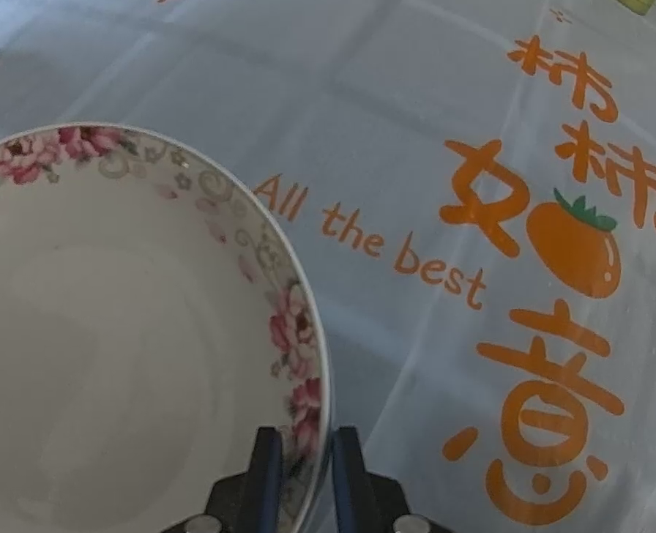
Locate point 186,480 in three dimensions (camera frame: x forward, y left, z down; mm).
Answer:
(126, 45, 67)

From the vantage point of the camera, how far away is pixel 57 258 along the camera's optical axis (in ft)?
0.467

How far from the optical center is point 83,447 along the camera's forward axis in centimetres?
12.8

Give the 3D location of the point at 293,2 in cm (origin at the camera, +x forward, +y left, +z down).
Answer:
(24.0, 1.8, -16.3)

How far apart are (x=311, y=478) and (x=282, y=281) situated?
0.180ft

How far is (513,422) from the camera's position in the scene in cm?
15.5

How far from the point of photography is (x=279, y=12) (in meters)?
0.234

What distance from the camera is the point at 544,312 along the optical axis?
0.175m

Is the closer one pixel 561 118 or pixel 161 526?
pixel 161 526

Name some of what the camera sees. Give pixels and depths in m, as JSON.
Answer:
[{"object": "pink plate", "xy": [81, 371], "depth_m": 0.136}]

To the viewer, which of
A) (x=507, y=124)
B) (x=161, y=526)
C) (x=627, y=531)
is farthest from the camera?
(x=507, y=124)

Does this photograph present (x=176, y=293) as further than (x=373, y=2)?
No

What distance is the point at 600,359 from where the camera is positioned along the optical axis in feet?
0.557

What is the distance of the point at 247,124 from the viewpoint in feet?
0.647

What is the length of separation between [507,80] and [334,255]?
157 mm

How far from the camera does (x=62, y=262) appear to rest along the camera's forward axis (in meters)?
0.142

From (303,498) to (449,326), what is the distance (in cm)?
9.2

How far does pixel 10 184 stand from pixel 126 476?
112 mm
